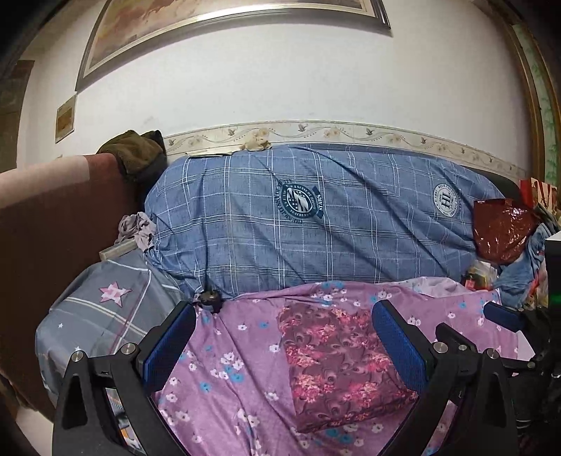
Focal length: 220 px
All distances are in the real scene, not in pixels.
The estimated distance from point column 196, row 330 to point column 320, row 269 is 395 millimetres.
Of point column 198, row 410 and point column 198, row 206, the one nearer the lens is point column 198, row 410.
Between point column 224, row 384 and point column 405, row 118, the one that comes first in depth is point column 224, row 384.
